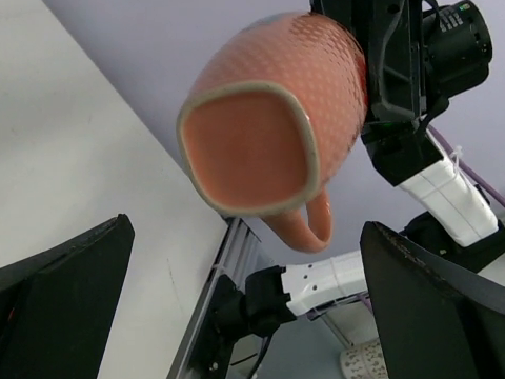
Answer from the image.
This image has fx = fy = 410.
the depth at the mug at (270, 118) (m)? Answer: 0.131 m
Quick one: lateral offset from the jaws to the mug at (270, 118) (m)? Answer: 0.009 m right
